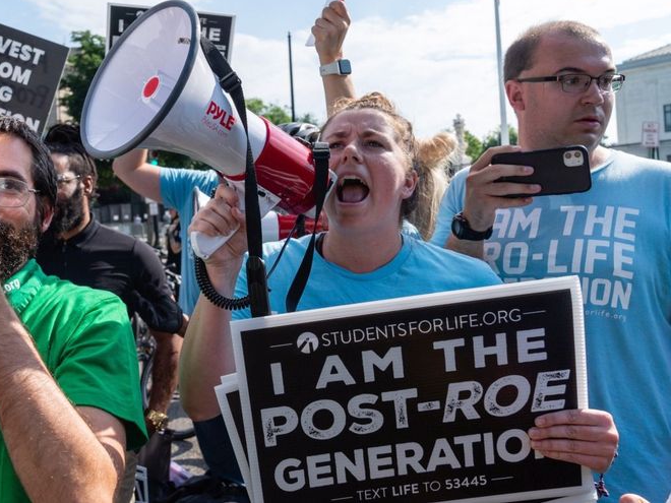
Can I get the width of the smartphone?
The real width of the smartphone is roughly 0.06 m.
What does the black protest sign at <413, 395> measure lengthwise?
Taking its longest dimension, the black protest sign at <413, 395> measures about 0.37 m.
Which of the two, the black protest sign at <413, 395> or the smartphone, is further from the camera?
Seen from the camera, of the black protest sign at <413, 395> and the smartphone the further one is the smartphone.
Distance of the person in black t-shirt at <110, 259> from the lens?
Along the camera's viewing axis, the person in black t-shirt at <110, 259> is 1.98 m out.
